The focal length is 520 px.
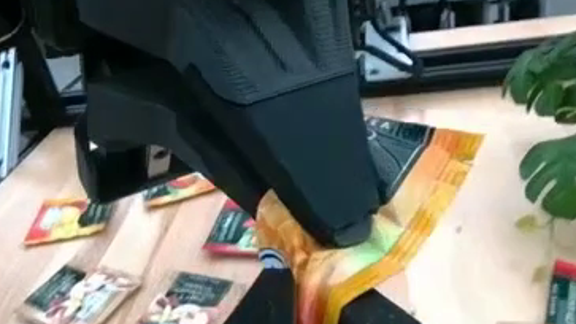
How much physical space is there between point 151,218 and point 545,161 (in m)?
0.269

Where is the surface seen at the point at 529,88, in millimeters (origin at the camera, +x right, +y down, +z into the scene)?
(151, -46, 335)

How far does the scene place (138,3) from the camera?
10.0 centimetres

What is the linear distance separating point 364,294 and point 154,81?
0.063 meters

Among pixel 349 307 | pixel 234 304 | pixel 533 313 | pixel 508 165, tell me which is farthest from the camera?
pixel 508 165

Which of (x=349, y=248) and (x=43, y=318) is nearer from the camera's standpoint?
(x=349, y=248)

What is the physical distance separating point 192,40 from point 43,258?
0.322 metres

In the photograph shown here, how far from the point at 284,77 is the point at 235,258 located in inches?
9.89

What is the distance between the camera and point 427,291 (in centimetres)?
29.4

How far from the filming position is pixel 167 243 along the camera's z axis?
0.356 m

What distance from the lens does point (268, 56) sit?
101mm

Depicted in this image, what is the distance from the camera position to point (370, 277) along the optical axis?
0.091 meters

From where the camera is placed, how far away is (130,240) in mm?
363

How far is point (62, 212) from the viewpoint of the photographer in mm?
404

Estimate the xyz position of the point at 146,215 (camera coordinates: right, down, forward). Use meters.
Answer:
(-0.109, 0.041, 0.387)

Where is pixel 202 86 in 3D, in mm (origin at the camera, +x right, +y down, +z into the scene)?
(-17, -14, 98)

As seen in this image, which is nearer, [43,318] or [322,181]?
[322,181]

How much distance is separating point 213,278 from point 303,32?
0.794 ft

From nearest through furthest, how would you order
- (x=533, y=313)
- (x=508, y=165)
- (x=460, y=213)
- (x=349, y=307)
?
(x=349, y=307)
(x=533, y=313)
(x=460, y=213)
(x=508, y=165)

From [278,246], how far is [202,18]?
47mm

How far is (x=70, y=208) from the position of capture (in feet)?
1.337

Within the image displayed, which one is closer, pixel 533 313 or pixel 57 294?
pixel 533 313

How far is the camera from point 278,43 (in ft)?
0.337
